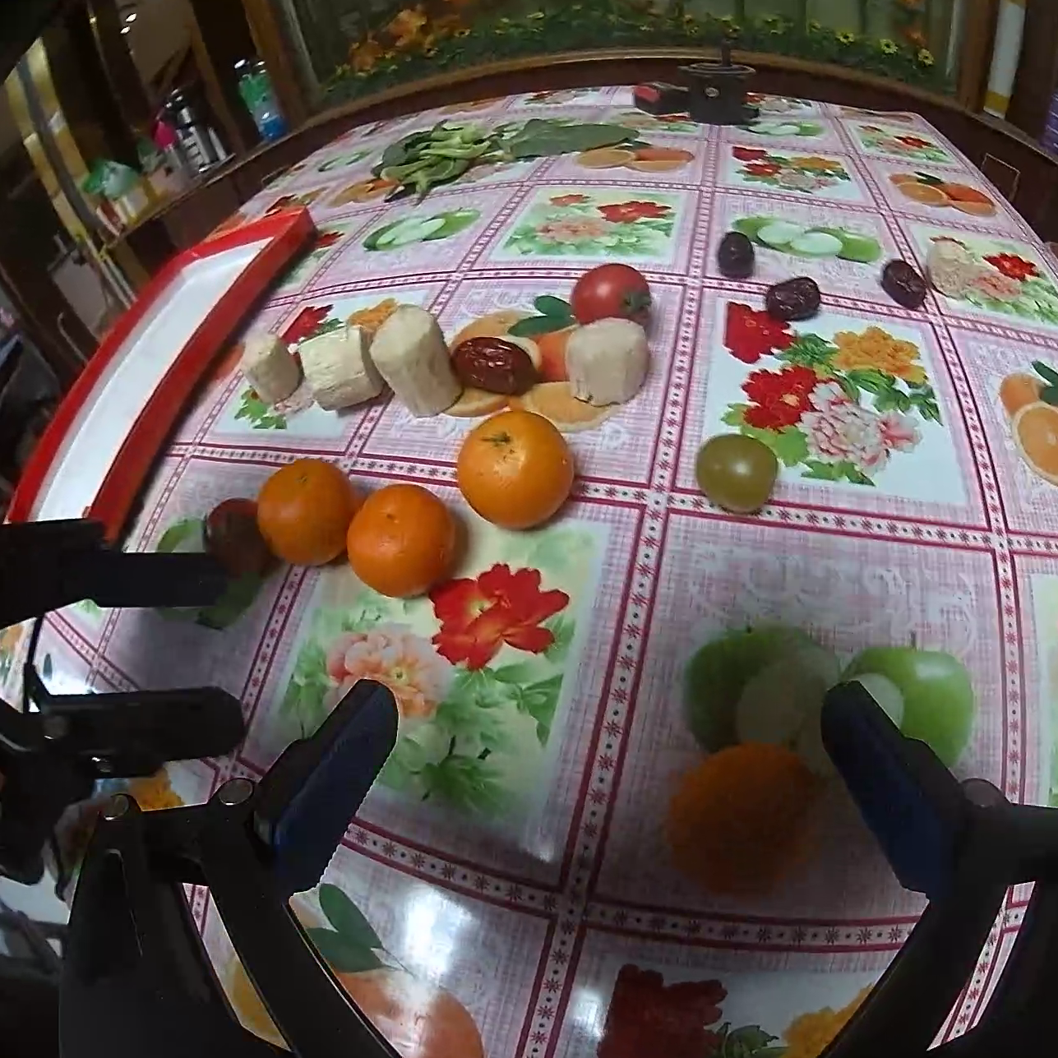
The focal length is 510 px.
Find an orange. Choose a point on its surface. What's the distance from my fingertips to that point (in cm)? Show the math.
Where the fingertips would meet: at (609, 676), depth ≈ 12.9 cm
Orange: at (516, 466), depth ≈ 13.7 cm
Forward = object depth - fingertip depth = 13.7 - 12.9 = 0.8 cm
Right of the fingertips ≈ -2.6 cm
Down from the fingertips ≈ -5.6 cm
Total distance = √(forward² + right² + down²) = √(0.8² + (-2.6)² + (-5.6)²) = 6.2 cm
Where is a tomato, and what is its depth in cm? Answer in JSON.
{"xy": [607, 291], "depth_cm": 17.5}
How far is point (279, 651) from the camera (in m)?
0.144
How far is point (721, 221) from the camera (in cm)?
24.3
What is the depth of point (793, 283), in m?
0.185
